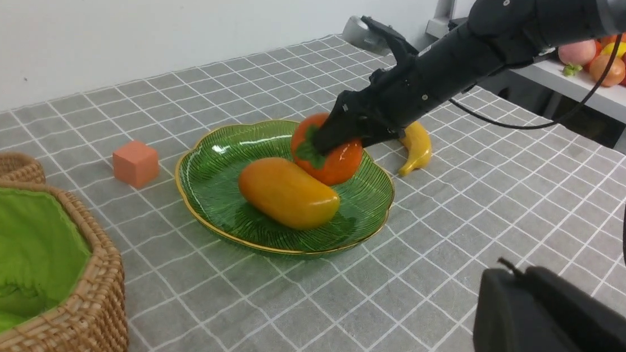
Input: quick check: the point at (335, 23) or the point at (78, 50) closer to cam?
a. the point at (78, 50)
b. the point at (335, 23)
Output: a. the point at (78, 50)
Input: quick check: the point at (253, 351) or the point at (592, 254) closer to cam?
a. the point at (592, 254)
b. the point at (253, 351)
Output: b. the point at (253, 351)
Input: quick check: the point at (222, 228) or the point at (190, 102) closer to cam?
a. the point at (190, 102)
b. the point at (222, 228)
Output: b. the point at (222, 228)
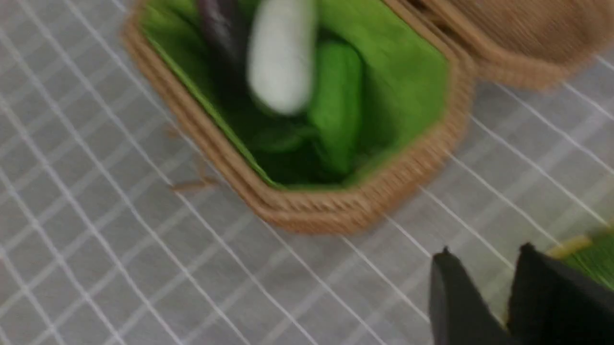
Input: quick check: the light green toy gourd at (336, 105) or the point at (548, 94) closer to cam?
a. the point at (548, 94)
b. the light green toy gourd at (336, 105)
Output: b. the light green toy gourd at (336, 105)
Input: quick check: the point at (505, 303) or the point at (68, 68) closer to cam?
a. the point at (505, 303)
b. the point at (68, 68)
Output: a. the point at (505, 303)
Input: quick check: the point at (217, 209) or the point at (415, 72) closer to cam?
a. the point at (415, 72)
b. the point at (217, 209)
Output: a. the point at (415, 72)
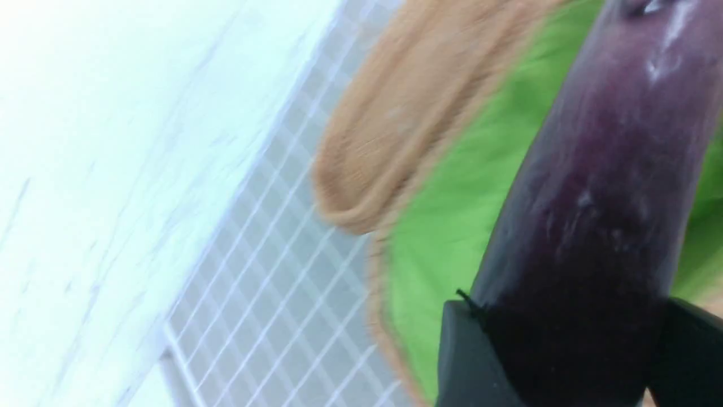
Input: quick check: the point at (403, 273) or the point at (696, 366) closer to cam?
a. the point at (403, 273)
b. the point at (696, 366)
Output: b. the point at (696, 366)
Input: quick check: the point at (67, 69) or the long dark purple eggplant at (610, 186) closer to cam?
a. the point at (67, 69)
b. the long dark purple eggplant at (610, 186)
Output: b. the long dark purple eggplant at (610, 186)
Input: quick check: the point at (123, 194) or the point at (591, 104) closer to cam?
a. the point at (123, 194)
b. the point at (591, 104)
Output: b. the point at (591, 104)
